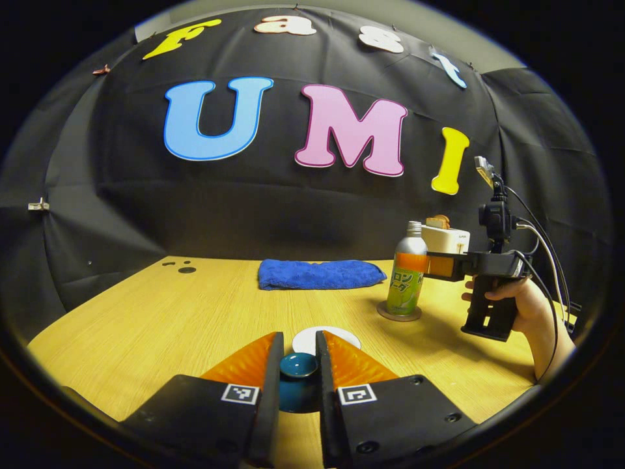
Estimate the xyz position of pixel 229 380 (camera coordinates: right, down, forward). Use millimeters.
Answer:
(-39, 79, 71)

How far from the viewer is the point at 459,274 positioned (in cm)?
26.2

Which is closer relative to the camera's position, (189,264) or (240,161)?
(240,161)

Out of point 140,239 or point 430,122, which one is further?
point 430,122

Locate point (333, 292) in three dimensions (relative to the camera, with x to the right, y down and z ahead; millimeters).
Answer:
(52, 160, 493)

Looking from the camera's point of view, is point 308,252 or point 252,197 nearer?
point 252,197

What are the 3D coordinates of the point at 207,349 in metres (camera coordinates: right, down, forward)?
(-0.146, 0.183, 0.224)

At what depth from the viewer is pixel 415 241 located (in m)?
0.338

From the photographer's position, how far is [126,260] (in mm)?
500

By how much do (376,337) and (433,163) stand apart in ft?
2.304

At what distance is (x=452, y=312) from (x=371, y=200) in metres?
0.462

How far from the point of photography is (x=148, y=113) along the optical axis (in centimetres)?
38.7

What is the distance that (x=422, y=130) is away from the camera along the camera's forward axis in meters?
0.606

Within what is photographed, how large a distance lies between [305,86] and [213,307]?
2.381 feet

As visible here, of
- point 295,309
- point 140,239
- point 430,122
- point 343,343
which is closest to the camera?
point 343,343

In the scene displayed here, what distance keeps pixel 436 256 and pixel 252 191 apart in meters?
0.509

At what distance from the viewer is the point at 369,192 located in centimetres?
65.5

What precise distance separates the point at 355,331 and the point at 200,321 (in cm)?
26.8

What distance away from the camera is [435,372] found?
7.21 inches

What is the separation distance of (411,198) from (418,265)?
44.8cm

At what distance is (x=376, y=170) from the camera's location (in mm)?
626

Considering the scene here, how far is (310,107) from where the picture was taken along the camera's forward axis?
1.715 ft

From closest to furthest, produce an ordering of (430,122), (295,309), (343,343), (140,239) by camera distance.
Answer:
(343,343) → (295,309) → (140,239) → (430,122)
